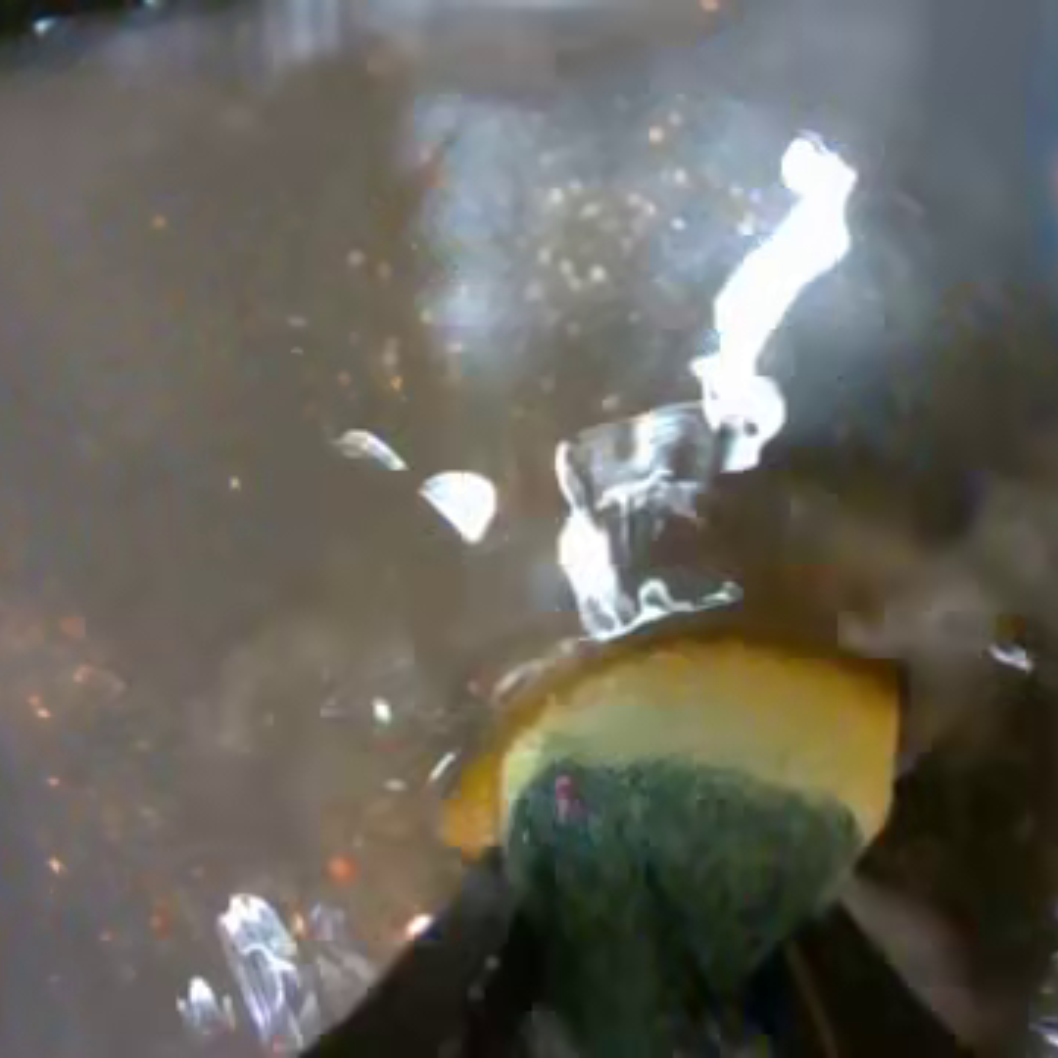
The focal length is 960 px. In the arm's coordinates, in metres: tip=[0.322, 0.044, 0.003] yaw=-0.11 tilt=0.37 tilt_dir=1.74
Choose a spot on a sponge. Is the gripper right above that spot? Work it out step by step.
Sponge: pixel (695, 771)
Going straight down, the gripper lands at: (639, 875)
Error right in the picture ≈ 0.006 m
Error up in the picture ≈ 0.016 m
Picture right, in the arm's axes = (cos(yaw), sin(yaw)) = (cos(-0.11), sin(-0.11)) = (0.994, -0.110)
Picture up, in the arm's axes = (-sin(yaw), cos(yaw)) = (0.110, 0.994)
Move = error right * picture right + error up * picture up = 0.006 * (0.994, -0.110) + 0.016 * (0.110, 0.994) = (0.008, 0.015) m
Target = tip + move = (0.322, 0.044) + (0.008, 0.015) = (0.330, 0.059) m
Length of the move = sqrt(0.008^2 + 0.015^2) = 0.017 m
Lined up (within 0.02 m)? 0.017 < 0.02, so yes
